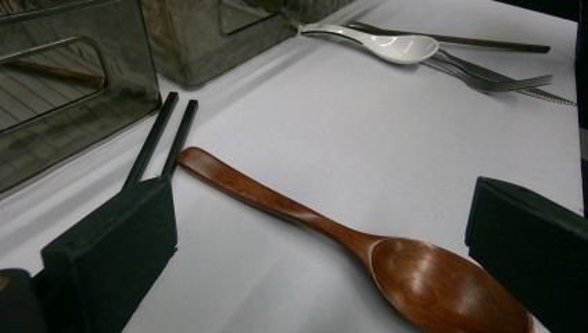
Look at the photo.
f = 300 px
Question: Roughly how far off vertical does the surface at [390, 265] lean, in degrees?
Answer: around 76°

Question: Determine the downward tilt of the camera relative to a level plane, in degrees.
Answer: around 47°

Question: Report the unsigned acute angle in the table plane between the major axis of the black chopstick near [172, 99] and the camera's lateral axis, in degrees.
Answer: around 88°

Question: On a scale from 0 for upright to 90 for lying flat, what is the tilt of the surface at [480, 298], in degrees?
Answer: around 77°

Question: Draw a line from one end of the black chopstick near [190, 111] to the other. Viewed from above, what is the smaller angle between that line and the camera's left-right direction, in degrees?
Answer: around 90°

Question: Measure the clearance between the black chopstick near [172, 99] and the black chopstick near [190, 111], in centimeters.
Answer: around 0.9 cm

